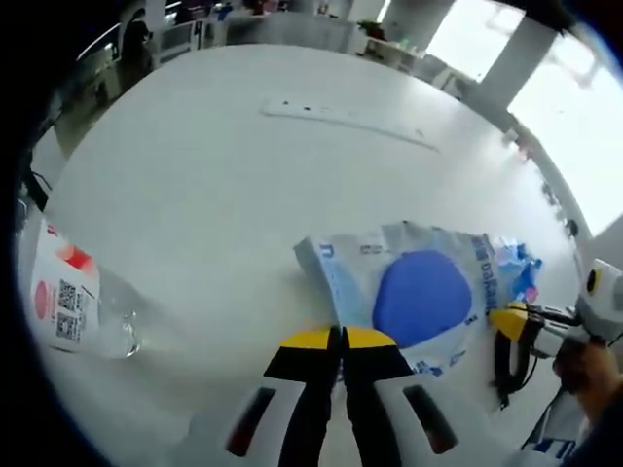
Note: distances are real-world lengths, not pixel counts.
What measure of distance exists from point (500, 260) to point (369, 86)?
0.443 metres

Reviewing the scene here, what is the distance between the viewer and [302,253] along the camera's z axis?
0.132 metres

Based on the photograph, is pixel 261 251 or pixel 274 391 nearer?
pixel 274 391

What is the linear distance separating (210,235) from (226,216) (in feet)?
0.069

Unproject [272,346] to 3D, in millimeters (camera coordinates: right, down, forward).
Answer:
(-39, 71, 119)

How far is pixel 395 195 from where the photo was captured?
21.3 cm

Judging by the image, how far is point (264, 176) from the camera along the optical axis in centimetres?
18.1

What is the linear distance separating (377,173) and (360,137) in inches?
2.68

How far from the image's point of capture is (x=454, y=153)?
1.057 ft

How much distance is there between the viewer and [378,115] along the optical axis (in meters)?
0.300

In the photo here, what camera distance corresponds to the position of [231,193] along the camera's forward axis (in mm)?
164

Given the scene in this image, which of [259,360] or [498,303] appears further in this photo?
[498,303]

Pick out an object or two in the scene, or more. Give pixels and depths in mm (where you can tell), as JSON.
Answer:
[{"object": "clear bottle", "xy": [68, 305]}, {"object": "thin white strip", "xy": [338, 115], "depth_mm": 266}, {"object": "pale wipes pack", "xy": [418, 292], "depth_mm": 144}, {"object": "white table", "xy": [214, 194], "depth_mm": 159}]

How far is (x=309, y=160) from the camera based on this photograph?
8.06 inches

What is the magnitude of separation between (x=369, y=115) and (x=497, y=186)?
31.8 centimetres

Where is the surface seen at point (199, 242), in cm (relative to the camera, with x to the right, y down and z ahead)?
(-10.3, 0.3, 13.7)

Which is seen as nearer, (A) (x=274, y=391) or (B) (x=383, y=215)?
(A) (x=274, y=391)

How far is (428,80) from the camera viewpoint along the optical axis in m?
1.806
